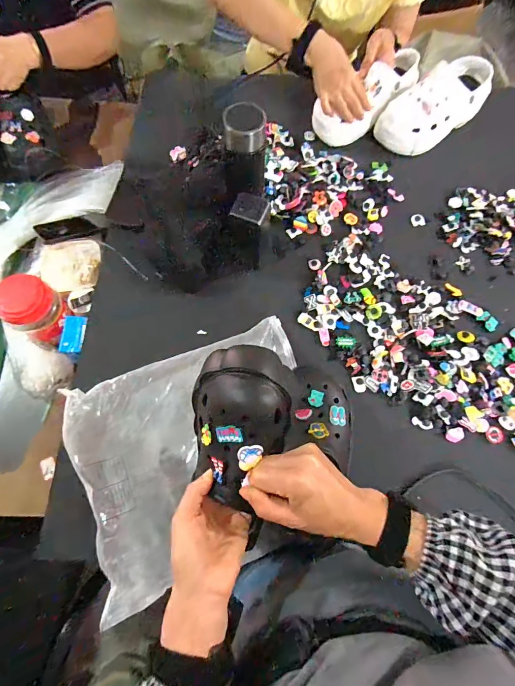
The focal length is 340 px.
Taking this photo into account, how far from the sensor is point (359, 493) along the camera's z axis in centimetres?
32.8

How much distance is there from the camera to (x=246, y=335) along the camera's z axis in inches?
22.03

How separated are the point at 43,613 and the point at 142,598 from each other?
45.8 centimetres

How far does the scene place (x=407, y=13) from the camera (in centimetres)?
74.6

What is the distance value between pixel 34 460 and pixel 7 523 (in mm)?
257

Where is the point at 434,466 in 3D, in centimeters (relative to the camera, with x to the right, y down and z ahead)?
(26.8, 18.7, 51.8)

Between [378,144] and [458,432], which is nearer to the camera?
[458,432]

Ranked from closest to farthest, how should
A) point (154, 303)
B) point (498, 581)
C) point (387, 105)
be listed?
point (498, 581) → point (154, 303) → point (387, 105)

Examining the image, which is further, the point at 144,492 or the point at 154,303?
the point at 154,303

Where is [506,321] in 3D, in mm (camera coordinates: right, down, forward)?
(430, -37, 590)

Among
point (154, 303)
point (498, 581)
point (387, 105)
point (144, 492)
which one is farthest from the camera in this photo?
point (387, 105)

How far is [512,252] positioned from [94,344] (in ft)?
2.52

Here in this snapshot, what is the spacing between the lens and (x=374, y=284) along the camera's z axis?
608 mm

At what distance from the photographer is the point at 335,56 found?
0.60m

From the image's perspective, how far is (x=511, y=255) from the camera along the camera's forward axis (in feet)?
2.07

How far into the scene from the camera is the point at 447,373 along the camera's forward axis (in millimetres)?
553

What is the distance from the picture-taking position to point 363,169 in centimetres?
69.2

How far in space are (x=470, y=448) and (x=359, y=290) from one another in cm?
30.2

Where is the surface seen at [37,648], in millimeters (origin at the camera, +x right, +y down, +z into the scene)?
(-439, 609, 682)

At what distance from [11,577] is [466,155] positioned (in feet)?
4.17

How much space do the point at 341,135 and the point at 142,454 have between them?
0.70 meters

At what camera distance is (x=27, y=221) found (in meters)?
0.73

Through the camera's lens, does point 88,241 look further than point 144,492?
Yes
